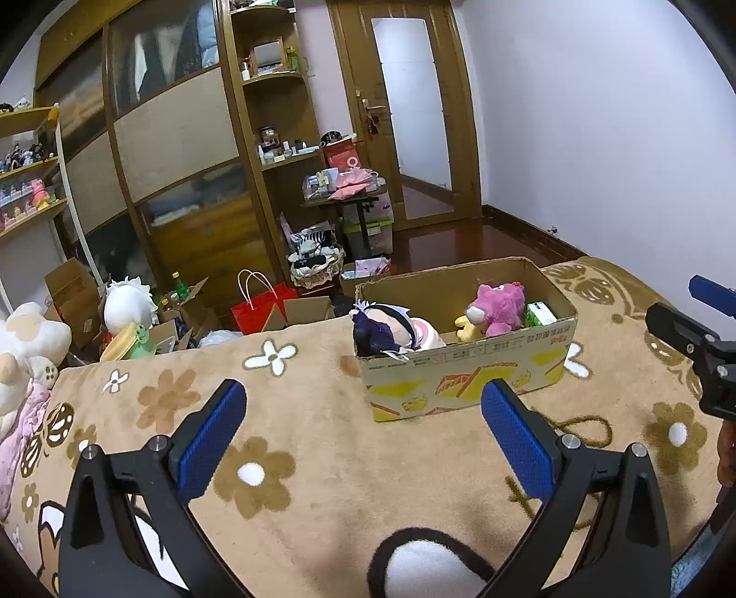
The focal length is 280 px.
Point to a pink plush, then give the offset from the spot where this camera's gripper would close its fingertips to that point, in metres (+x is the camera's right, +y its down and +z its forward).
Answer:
[498, 308], offset (0.156, -0.026, 0.173)

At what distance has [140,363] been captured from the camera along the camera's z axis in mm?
472

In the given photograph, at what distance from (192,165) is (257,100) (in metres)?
0.475

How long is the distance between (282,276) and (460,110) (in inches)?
66.77

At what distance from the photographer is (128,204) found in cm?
100.5

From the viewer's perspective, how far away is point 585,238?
1155 millimetres

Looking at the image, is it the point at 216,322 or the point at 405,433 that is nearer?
the point at 405,433

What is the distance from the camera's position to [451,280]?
1.215 ft

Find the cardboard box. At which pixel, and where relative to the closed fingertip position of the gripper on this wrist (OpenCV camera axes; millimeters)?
(465, 368), offset (100, 32, 133)

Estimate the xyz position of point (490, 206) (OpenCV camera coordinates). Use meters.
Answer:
(0.993, -0.742, 1.999)

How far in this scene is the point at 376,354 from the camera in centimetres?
25.3

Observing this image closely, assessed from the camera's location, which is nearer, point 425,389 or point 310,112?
point 425,389

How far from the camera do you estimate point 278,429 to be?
1.066 feet

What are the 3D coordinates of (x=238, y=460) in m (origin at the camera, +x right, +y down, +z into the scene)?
(-0.155, 0.196, 0.285)

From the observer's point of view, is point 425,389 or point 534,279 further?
point 534,279

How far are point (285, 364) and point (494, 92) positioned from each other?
2050mm

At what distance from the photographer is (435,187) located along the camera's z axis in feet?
6.478

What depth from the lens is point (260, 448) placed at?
0.301 metres

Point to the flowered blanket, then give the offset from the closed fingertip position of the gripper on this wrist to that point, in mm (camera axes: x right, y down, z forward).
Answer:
[299, 414], offset (-84, 112, 212)

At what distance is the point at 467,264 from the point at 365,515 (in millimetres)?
324

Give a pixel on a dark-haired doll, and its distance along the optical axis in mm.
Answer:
[391, 328], 287 mm
